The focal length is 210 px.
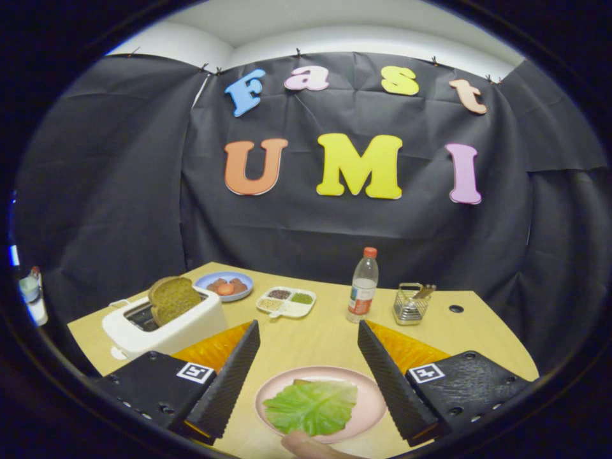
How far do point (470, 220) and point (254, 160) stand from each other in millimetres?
1023

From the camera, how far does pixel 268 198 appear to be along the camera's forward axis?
2.883 ft

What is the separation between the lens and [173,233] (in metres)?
0.90

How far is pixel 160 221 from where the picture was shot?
825 millimetres

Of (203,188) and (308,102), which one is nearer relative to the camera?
(308,102)

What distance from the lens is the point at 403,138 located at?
0.72 metres

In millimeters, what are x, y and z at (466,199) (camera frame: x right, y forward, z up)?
(682, 671, 154)

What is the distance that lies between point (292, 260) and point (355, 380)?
2.149ft

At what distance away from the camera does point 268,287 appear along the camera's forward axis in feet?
2.27

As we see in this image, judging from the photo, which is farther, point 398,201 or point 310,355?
point 398,201

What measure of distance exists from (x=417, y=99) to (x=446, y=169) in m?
0.42

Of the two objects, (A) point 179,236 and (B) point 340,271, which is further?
(A) point 179,236

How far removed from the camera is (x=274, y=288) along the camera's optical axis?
0.66 m

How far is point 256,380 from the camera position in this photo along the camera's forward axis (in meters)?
0.27

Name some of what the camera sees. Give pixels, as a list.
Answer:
- leafy greens (311, 407)
- pink plate (371, 402)

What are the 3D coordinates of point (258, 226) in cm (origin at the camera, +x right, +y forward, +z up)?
(-21.0, 89.3, 1.5)

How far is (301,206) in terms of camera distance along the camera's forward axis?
0.86 m

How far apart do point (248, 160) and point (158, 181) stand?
48.0cm
